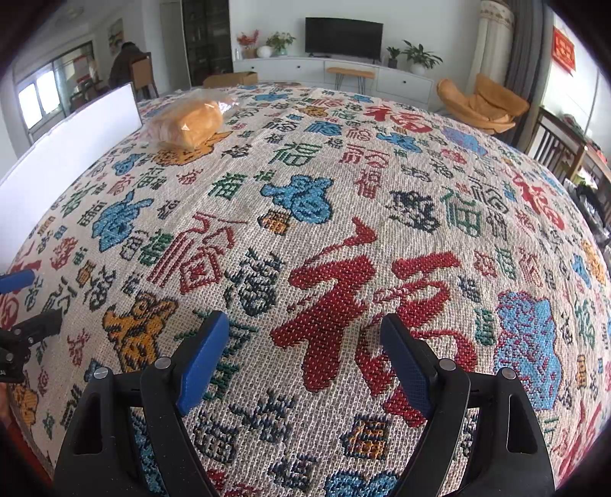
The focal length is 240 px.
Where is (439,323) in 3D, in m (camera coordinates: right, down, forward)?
(0.079, 0.040, 0.115)

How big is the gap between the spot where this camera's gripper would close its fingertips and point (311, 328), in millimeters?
14

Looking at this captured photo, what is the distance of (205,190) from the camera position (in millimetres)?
187

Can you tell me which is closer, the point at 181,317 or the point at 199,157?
the point at 181,317

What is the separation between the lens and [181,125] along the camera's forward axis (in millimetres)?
209

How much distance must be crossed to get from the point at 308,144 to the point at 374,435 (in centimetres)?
25.8

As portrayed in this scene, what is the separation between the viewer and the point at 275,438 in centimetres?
8.1

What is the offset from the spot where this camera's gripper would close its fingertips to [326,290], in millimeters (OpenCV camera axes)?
(13, -16, 1)

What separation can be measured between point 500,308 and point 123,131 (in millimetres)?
564

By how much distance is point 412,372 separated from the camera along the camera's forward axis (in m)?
0.071

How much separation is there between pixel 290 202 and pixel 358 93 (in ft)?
8.584

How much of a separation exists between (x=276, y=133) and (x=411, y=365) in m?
0.270

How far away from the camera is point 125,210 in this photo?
0.583ft

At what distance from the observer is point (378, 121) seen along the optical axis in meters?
0.299

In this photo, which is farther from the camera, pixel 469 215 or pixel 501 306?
pixel 469 215

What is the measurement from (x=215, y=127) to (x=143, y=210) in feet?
0.481

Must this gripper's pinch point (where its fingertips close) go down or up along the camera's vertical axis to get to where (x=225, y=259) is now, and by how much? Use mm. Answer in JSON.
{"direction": "up", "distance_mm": 33}

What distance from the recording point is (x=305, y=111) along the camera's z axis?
31.3cm

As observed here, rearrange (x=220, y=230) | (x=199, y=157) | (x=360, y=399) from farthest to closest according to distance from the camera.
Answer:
(x=199, y=157) → (x=220, y=230) → (x=360, y=399)

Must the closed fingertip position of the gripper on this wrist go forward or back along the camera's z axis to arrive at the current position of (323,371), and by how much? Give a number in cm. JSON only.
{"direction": "back", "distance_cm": 2.7}

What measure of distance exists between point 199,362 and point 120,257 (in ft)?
0.430

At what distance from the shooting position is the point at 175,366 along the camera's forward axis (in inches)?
2.54

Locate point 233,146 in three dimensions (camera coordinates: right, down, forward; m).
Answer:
(-0.078, -0.121, 0.241)

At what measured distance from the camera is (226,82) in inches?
83.56

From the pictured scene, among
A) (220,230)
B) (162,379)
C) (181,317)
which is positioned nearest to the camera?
(162,379)

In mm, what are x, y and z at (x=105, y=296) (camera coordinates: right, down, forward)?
(-138, 31, 121)
